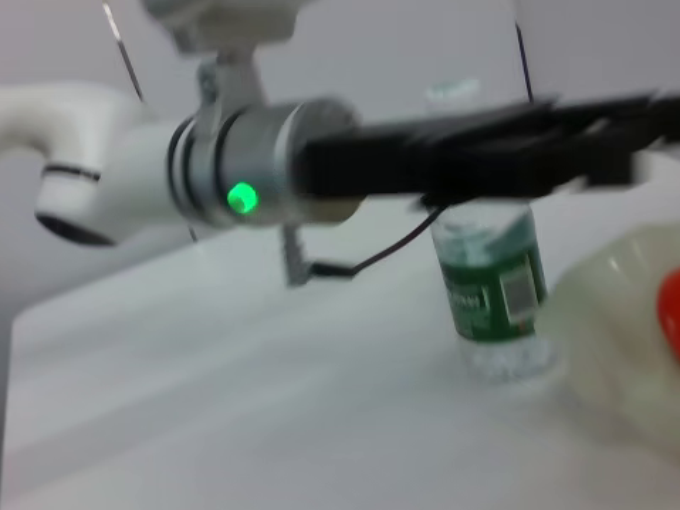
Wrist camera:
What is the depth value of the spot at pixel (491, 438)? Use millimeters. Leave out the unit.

488

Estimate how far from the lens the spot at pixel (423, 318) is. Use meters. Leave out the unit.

0.631

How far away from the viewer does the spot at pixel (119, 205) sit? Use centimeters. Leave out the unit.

44.9

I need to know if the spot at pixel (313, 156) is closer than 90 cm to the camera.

Yes

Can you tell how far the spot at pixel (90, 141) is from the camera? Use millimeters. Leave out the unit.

458

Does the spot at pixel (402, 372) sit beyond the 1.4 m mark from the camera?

No

